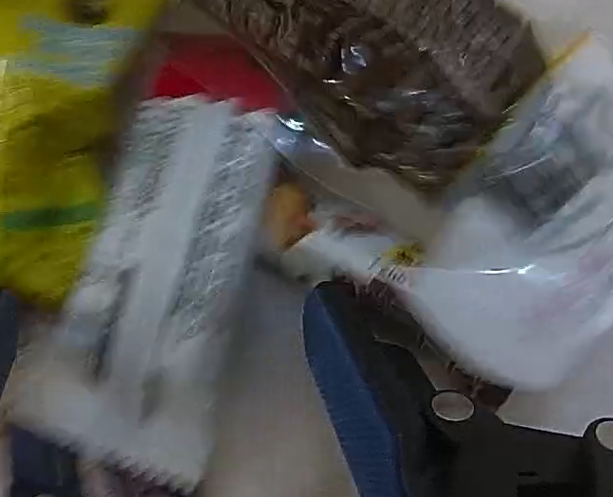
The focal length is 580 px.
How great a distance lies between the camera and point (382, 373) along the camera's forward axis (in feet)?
0.294

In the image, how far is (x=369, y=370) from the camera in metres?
0.090

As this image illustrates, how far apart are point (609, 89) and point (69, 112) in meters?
0.116

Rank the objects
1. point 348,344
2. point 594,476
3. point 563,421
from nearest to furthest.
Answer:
point 594,476, point 348,344, point 563,421

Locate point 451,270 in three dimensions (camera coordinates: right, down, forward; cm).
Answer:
(2.7, 0.5, 10.6)

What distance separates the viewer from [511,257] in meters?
0.104

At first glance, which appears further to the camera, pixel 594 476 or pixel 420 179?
pixel 420 179

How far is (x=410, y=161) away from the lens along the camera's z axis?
10.9cm

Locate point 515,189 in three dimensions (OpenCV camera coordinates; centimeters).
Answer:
(4.0, -1.0, 10.7)

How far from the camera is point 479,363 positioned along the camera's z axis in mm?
104

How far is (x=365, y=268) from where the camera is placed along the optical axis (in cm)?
11.4

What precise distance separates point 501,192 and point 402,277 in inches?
0.97

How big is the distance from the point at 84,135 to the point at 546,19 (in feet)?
0.357

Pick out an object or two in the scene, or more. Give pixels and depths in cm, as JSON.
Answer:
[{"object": "white wrapper", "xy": [173, 235], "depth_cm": 11.9}, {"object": "brown packaged cake", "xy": [363, 56], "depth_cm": 11.1}]

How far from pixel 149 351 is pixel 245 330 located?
0.101 feet

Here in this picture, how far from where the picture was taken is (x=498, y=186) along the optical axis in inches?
4.22

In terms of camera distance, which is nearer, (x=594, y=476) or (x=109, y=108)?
(x=594, y=476)

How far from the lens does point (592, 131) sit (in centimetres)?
10.6
